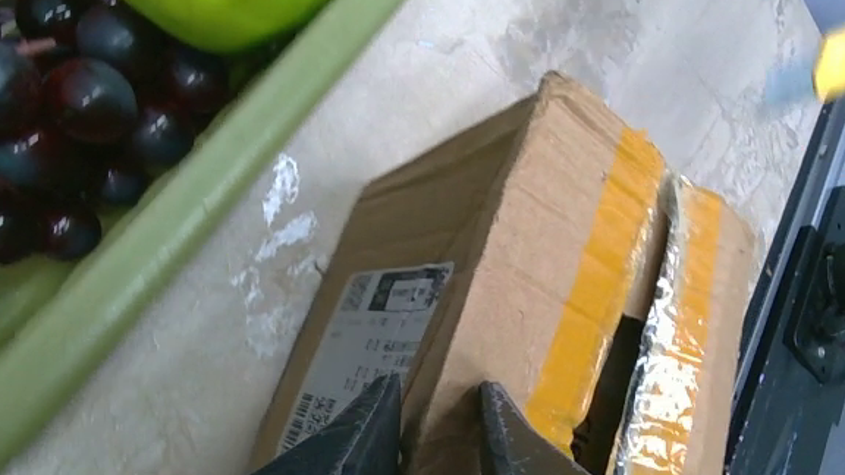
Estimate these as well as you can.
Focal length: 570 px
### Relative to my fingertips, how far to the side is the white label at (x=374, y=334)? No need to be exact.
Left by 2cm.

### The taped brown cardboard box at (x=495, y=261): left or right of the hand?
Right.

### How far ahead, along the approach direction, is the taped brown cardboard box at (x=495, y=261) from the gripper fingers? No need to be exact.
Roughly 3cm.

